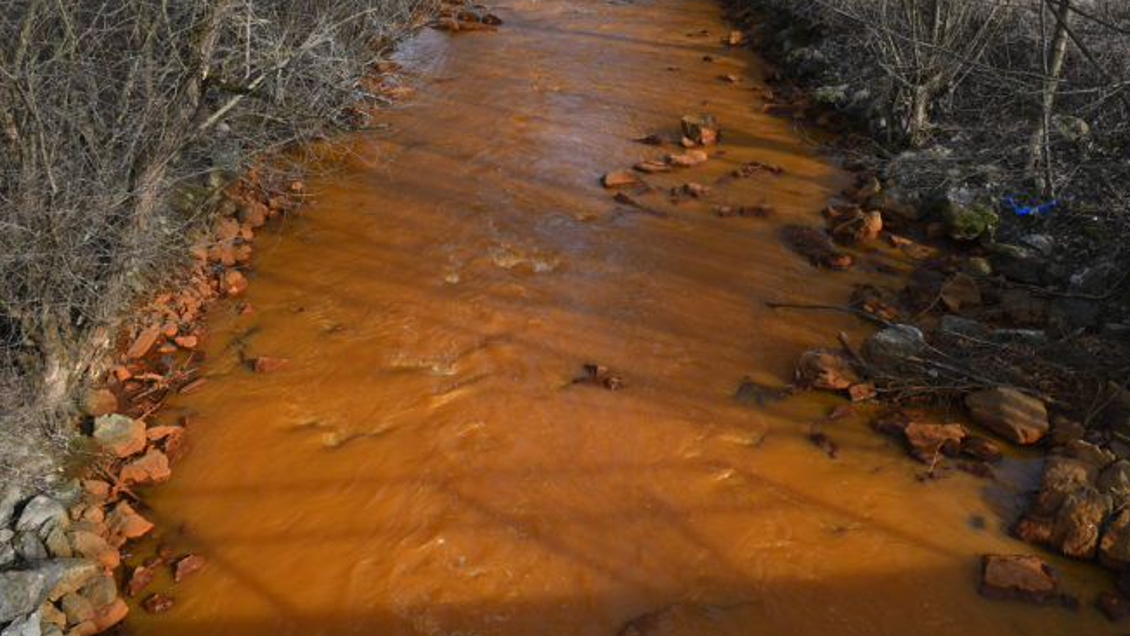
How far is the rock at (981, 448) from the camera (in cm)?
494.1
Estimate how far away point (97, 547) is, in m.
4.211
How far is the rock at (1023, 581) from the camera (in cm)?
413.7
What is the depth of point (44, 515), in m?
4.238
